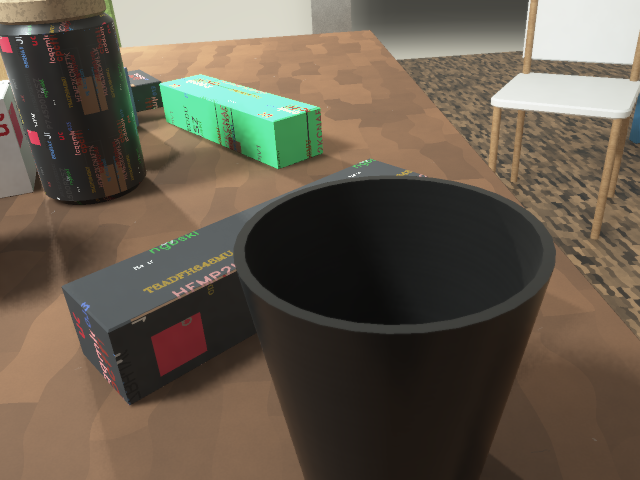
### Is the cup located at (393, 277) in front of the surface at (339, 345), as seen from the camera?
nope

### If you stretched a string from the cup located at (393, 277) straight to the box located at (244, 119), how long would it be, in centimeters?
Taking depth into account, the cup located at (393, 277) and the box located at (244, 119) are 28.8 centimetres apart.

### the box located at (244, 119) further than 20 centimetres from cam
yep

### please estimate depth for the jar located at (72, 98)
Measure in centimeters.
The distance from the camera to the jar located at (72, 98) comes out to 36.7 centimetres.

